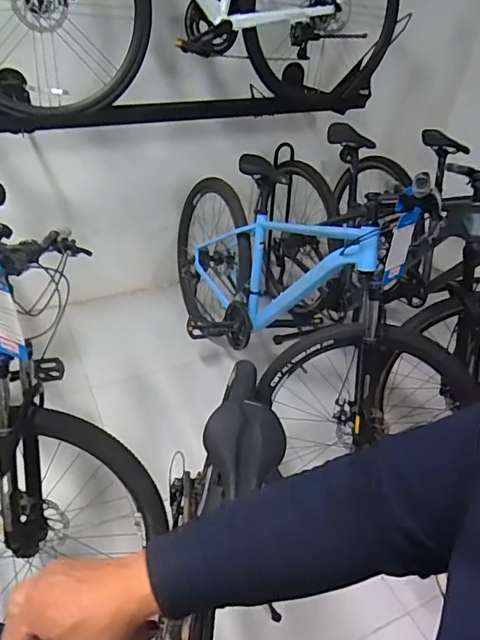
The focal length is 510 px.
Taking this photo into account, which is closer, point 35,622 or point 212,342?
point 35,622

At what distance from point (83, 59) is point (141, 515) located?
1.308m

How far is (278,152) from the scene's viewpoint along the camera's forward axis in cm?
223.5

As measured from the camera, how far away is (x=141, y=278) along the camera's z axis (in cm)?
240.4

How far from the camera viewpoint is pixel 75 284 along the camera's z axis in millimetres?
2260

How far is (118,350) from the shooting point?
6.906 feet

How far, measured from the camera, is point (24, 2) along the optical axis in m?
1.382

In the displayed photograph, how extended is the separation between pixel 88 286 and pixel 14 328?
139.0cm

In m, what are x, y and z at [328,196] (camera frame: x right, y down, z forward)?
(0.402, -0.559, 2.326)

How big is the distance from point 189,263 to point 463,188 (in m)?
1.079

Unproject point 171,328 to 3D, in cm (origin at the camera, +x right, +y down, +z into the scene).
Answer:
(-30.2, 4.0, 227.3)

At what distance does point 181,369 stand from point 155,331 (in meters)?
0.249

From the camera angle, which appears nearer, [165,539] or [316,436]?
[165,539]

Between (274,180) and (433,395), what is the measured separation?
888 mm

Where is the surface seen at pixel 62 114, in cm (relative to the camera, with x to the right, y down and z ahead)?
(-55.9, -64.6, 161.3)

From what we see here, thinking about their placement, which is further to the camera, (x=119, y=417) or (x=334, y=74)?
(x=334, y=74)

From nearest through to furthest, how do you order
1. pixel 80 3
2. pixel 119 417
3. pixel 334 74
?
pixel 80 3 < pixel 119 417 < pixel 334 74

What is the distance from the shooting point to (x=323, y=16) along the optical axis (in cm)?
176.7

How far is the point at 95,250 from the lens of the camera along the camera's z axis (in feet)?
7.408

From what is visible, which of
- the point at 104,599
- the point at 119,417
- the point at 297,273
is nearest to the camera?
the point at 104,599

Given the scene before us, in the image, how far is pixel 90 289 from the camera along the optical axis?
2309 mm

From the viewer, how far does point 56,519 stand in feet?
4.014

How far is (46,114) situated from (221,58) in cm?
64.9
